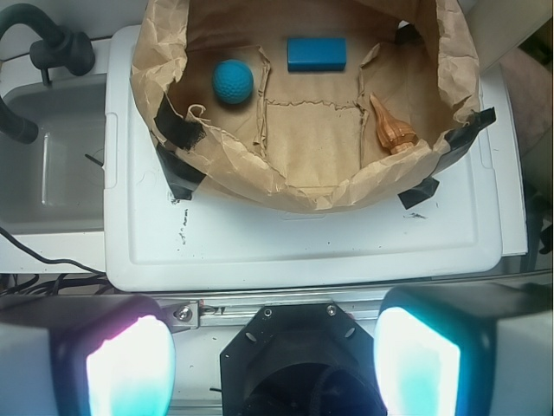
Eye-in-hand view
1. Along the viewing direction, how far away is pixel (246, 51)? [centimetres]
About 30.7cm
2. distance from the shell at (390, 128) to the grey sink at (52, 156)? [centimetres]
About 43.3cm
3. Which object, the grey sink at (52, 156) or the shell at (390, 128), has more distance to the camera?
The grey sink
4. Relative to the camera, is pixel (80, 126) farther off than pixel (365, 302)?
Yep
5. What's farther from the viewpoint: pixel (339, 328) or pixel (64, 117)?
Pixel (64, 117)
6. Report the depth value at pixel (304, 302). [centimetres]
About 28.1cm
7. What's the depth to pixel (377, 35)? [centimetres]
About 30.4cm
